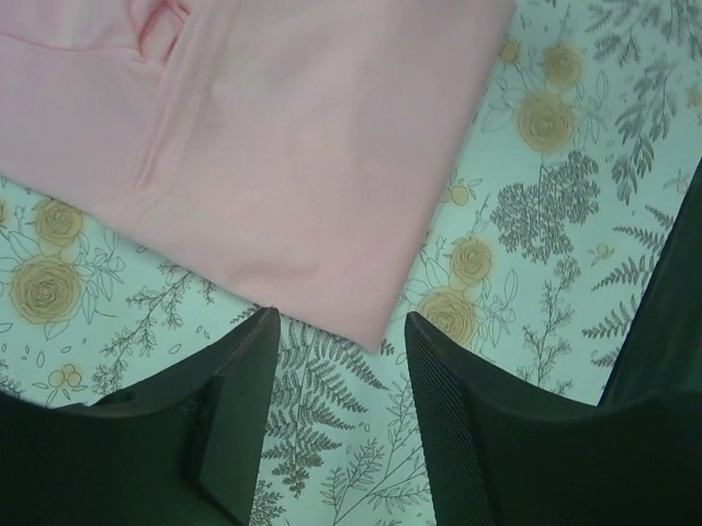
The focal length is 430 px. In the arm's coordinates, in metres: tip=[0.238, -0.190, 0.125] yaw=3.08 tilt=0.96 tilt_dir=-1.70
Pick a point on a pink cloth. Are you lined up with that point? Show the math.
Pink cloth: at (271, 143)
Where the gripper would land if lowered straight down: (321, 312)
Error right in the image ≈ -0.032 m
Error up in the image ≈ 0.102 m
Image right, in the arm's axes = (cos(yaw), sin(yaw)) = (cos(3.08), sin(3.08)) = (-0.998, 0.062)
Image up, in the arm's axes = (-sin(yaw), cos(yaw)) = (-0.062, -0.998)
Move = error right × image right + error up × image up = -0.032 × (-0.998, 0.062) + 0.102 × (-0.062, -0.998) = (0.026, -0.104) m
Target = tip + move = (0.238, -0.190) + (0.026, -0.104) = (0.264, -0.294) m
Distance to move = √(0.026² + (-0.104)²) = 0.107 m
Lined up (within 0.02 m)? 0.107 ≥ 0.02, so no
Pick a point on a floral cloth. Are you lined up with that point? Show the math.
Floral cloth: at (566, 189)
Where the gripper would land if lowered straight down: (321, 312)
Error right in the image ≈ 0.159 m
Error up in the image ≈ 0.081 m
Image right, in the arm's axes = (cos(yaw), sin(yaw)) = (cos(3.08), sin(3.08)) = (-0.998, 0.062)
Image up, in the arm's axes = (-sin(yaw), cos(yaw)) = (-0.062, -0.998)
Move = error right × image right + error up × image up = 0.159 × (-0.998, 0.062) + 0.081 × (-0.062, -0.998) = (-0.164, -0.071) m
Target = tip + move = (0.238, -0.190) + (-0.164, -0.071) = (0.074, -0.261) m
Distance to move = √((-0.164)² + (-0.071)²) = 0.179 m
Lined up (within 0.02 m)? 0.179 ≥ 0.02, so no
